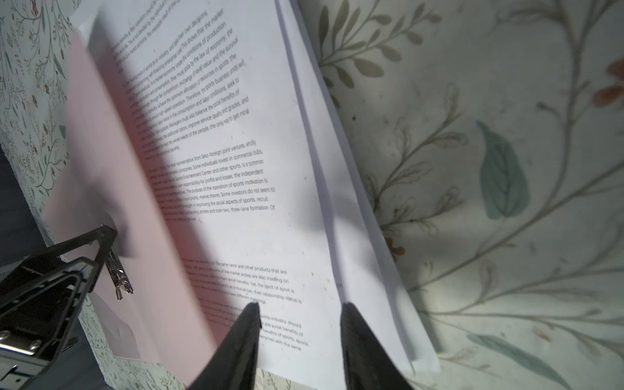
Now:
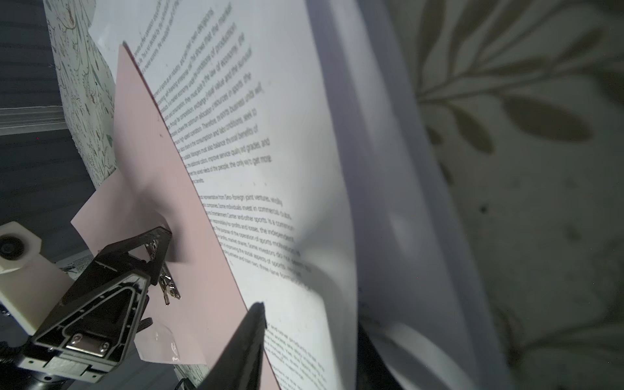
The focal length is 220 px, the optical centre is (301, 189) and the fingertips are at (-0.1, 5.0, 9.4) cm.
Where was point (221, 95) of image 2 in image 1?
[208, 71]
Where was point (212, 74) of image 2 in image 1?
[201, 56]
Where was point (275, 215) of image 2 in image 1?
[249, 156]
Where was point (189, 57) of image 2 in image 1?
[180, 44]
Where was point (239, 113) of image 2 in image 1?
[223, 83]
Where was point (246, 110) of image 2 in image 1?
[229, 80]
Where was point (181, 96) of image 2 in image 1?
[167, 75]
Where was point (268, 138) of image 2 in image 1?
[248, 97]
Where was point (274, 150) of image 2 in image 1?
[252, 104]
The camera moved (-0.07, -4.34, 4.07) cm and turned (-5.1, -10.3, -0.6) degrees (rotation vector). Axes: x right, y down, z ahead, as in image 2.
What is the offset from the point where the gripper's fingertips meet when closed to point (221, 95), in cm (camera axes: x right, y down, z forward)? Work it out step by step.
In image 1: (208, 71)
Lens distortion: small, but non-square pixels can throw off triangulation
Estimated depth ≈ 8.8 cm
Right of the camera ≈ -3.2 cm
Down from the camera ≈ -3.6 cm
From the fingertips = (right, down, depth) − fingertips = (-3.2, -3.6, 8.8) − (-0.1, 5.0, 9.4) = (-3.1, -8.6, -0.6) cm
Is that point where the fingertips would close? no
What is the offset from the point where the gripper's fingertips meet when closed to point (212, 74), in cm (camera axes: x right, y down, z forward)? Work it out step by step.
In image 1: (201, 56)
Lens distortion: small, but non-square pixels can throw off triangulation
Estimated depth ≈ 8.8 cm
Right of the camera ≈ -3.6 cm
Down from the camera ≈ -4.3 cm
From the fingertips = (right, down, depth) − fingertips = (-3.6, -4.3, 8.8) − (-0.1, 5.0, 9.4) = (-3.5, -9.3, -0.6) cm
Is that point where the fingertips would close? no
